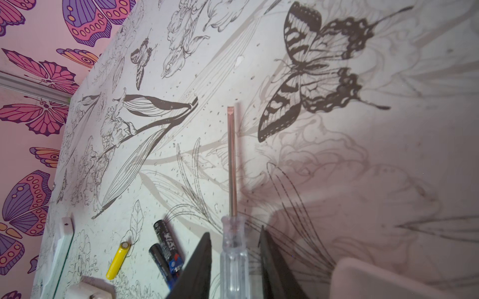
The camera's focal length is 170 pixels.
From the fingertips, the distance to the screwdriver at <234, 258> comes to 8 mm.
